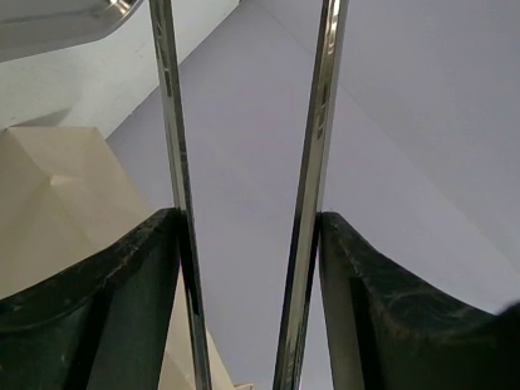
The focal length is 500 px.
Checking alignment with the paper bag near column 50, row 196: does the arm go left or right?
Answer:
Left.
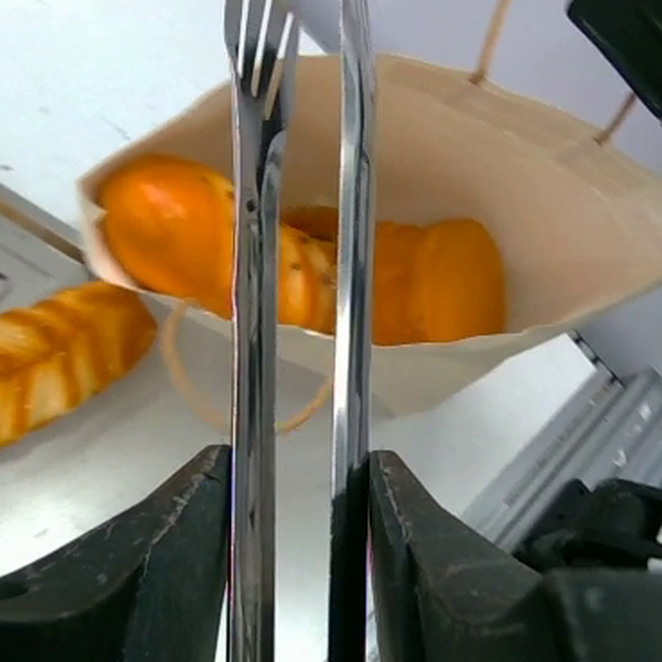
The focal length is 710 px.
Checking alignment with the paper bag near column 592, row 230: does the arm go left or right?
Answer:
Right.
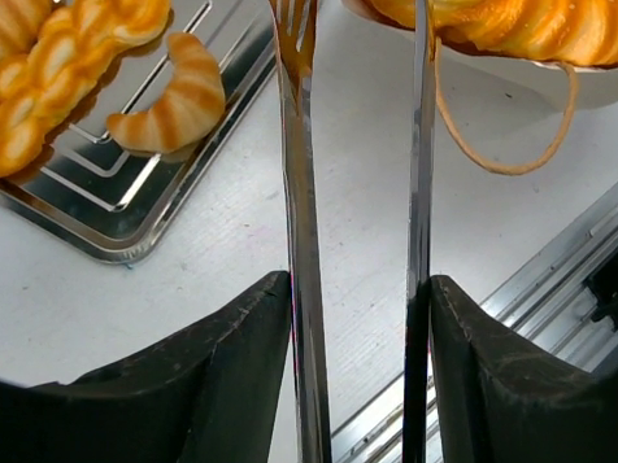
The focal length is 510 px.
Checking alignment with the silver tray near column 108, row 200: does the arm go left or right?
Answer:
Left.
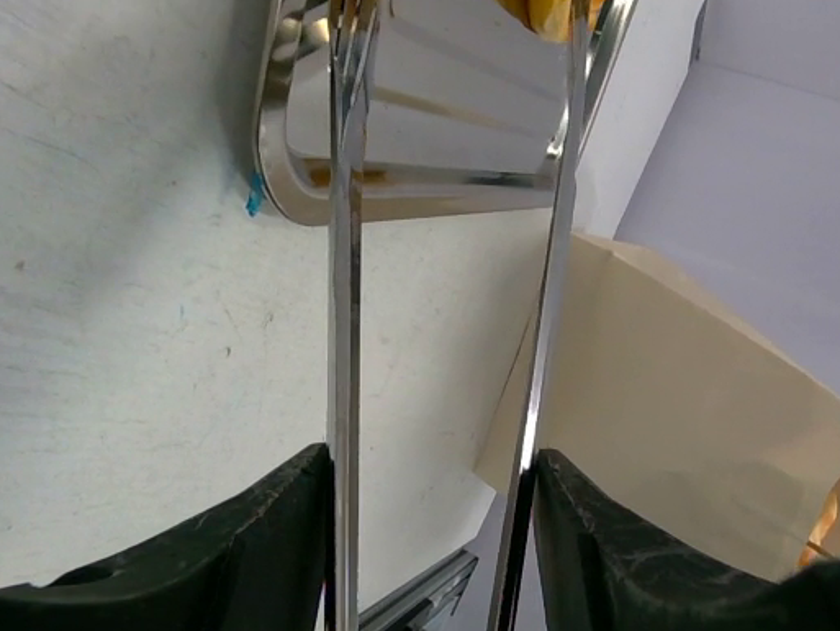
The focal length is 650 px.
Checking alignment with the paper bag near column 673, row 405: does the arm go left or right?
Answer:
Right.
